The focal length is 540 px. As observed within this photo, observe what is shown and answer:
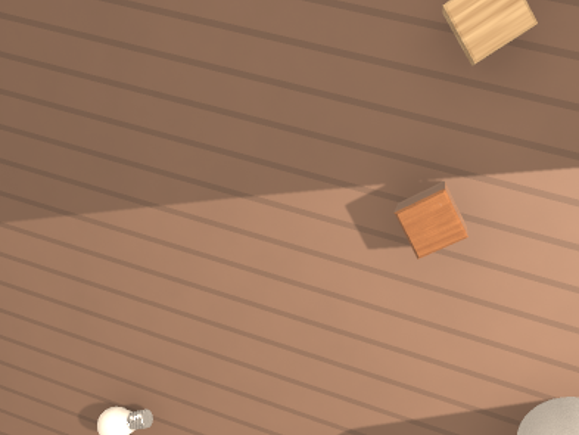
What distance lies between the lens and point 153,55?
1.137 ft

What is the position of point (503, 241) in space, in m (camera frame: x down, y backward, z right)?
(0.015, -0.314, 0.126)

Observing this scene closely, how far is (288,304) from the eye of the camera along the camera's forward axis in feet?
1.179

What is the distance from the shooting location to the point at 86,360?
416 millimetres

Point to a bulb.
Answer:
(121,422)

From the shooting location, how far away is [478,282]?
1.058 feet

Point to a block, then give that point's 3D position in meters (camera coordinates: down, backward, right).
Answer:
(489,14), at (-0.096, -0.263, 0.096)

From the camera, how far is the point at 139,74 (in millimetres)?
352

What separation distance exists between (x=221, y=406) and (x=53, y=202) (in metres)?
0.192

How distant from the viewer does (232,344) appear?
0.378 meters

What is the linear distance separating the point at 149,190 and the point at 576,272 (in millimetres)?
273

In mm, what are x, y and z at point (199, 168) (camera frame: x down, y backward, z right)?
(-31, -355, -58)

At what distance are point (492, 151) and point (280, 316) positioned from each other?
0.170 m

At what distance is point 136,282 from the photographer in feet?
1.271

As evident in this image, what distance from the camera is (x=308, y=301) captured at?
0.355 m

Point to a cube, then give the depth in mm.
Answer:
[430, 220], 293 mm
